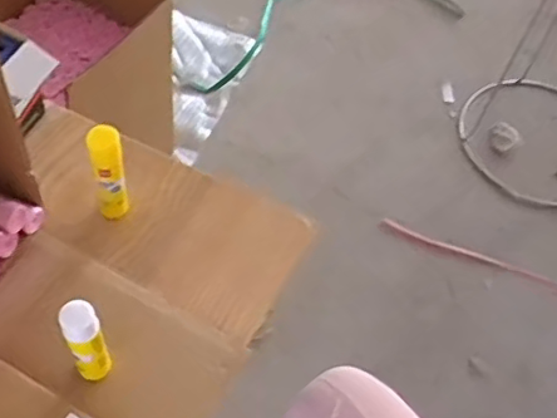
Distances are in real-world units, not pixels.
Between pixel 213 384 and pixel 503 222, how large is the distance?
3.281ft

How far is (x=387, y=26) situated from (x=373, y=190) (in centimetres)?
44.4

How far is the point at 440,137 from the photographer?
1538mm

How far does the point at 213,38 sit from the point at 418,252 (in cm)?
71.7

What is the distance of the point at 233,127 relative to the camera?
1.541 m

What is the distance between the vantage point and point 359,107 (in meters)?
1.734

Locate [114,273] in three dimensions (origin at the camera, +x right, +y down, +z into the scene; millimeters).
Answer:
(-166, 65, 707)

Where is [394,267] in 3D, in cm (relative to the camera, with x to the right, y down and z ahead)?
(21.3, 10.9, 130.3)

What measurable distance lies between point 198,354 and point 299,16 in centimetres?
113.8

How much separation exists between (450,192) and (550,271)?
269mm

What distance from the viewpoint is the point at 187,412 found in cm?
64.0

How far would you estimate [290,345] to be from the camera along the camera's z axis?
1127 millimetres

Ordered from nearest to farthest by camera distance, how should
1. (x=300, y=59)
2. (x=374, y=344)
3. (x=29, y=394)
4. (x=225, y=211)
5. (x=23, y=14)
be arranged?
(x=29, y=394)
(x=225, y=211)
(x=374, y=344)
(x=23, y=14)
(x=300, y=59)

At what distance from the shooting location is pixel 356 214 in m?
1.372

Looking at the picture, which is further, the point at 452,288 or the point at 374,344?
the point at 452,288

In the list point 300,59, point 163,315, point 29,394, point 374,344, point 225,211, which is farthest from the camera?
point 300,59

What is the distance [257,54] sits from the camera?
63.96 inches

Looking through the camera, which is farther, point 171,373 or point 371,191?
point 371,191

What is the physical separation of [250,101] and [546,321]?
77.7cm

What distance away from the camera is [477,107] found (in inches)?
60.82

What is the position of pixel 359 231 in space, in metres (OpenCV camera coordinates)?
(0.150, 0.043, 1.321)

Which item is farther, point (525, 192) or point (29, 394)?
point (525, 192)

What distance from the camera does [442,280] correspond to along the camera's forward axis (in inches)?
51.84
